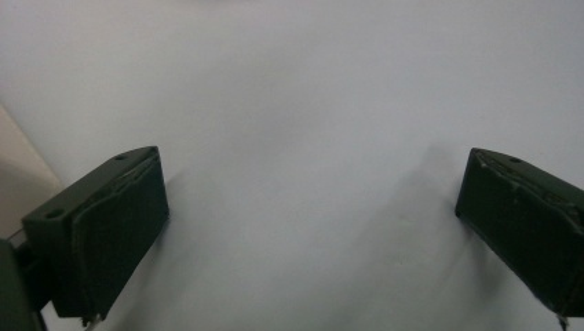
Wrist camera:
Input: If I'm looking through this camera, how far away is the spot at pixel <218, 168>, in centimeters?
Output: approximately 10.2 centimeters
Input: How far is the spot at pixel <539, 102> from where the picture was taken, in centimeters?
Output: approximately 11.6 centimeters
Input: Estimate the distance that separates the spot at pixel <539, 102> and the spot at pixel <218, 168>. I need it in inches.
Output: approximately 4.9 inches
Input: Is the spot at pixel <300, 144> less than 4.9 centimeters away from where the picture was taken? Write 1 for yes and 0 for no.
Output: 0
